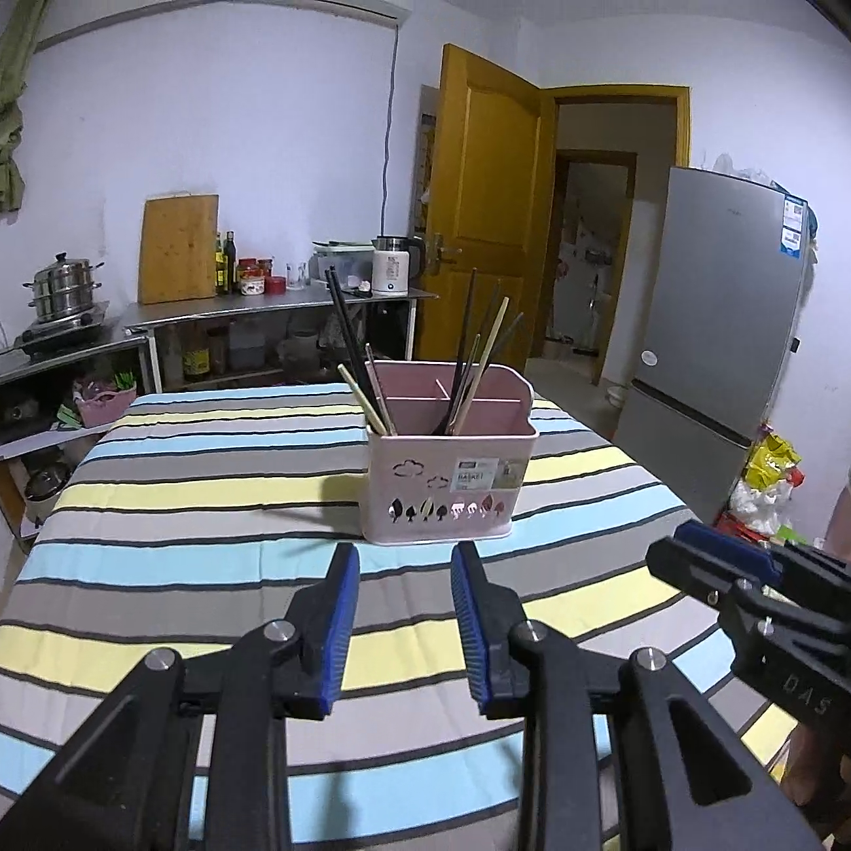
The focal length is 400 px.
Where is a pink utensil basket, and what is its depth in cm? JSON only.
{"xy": [432, 489], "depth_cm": 33.8}
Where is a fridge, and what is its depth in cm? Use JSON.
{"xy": [726, 296], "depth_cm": 83.0}
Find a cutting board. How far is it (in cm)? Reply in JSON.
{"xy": [177, 246], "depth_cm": 124.9}
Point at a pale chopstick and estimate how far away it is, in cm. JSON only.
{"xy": [377, 423], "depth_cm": 30.1}
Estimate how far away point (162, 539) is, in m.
0.319
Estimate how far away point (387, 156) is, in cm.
156.3
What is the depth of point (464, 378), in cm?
31.7
